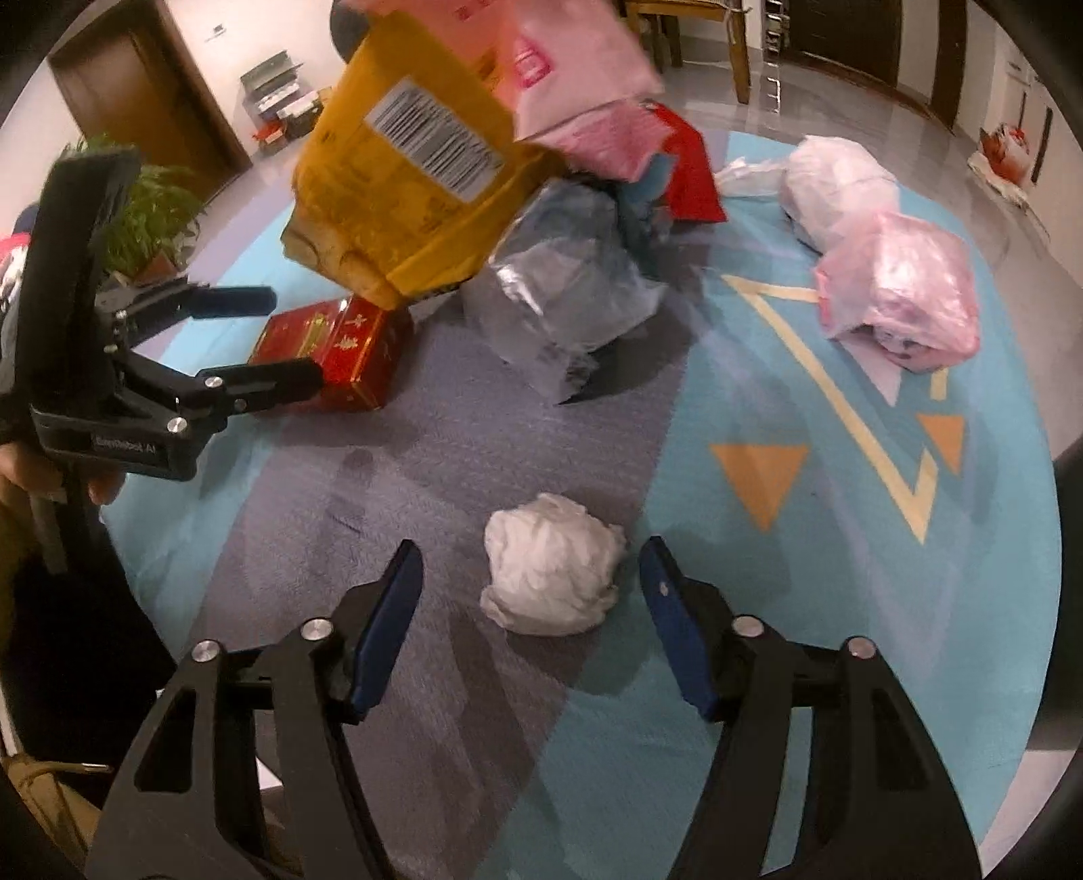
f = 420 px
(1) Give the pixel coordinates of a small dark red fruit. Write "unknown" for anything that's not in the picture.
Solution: unknown
(2) Looking at the picture, what's the actual width of the crumpled white paper ball at (552, 576)? Write "unknown" for anything that's not in the picture.
Solution: 35 millimetres.
(3) Point to the red carton. Write "unknown" for anything that's not in the picture.
Solution: (346, 353)
